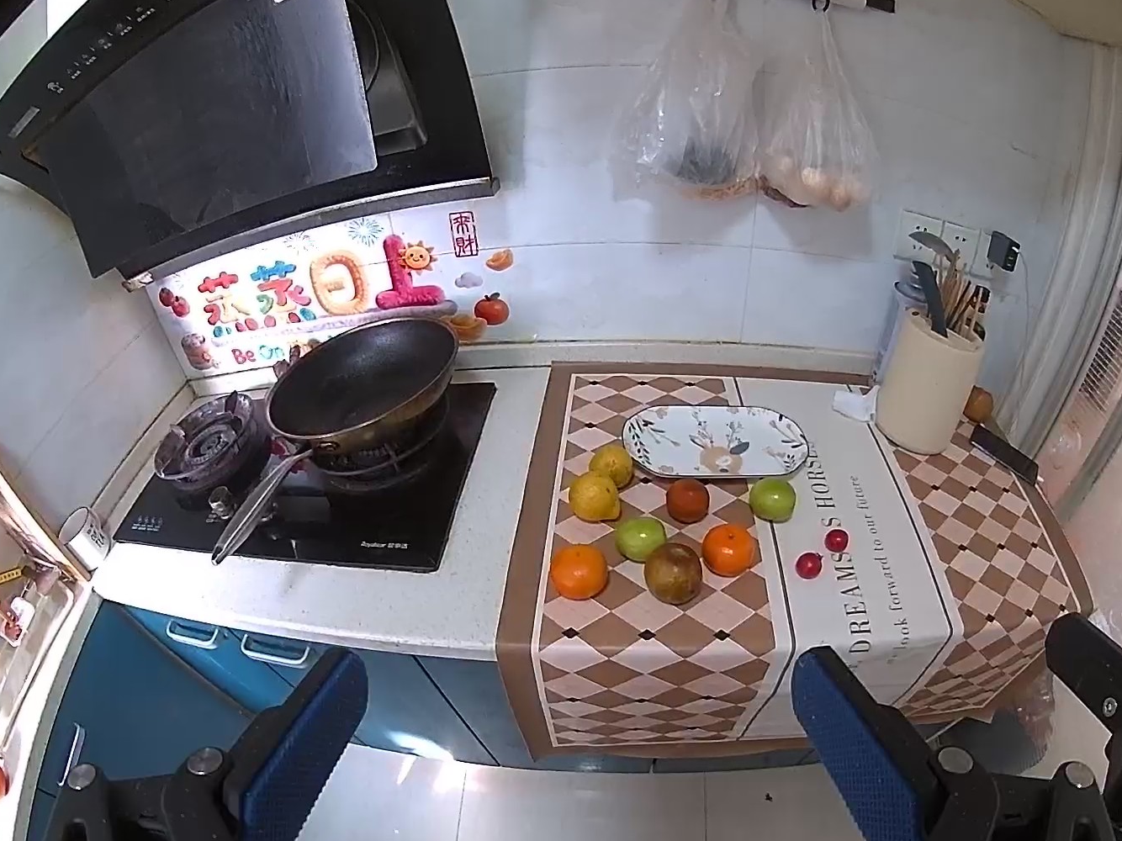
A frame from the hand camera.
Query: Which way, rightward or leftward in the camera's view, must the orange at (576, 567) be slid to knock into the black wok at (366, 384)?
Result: Leftward.
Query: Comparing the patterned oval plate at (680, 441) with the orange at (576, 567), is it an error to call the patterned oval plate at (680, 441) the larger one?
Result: No.
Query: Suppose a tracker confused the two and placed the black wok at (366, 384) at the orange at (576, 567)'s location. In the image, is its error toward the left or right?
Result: Right.
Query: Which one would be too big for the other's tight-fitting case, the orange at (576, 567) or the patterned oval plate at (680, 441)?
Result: The patterned oval plate.
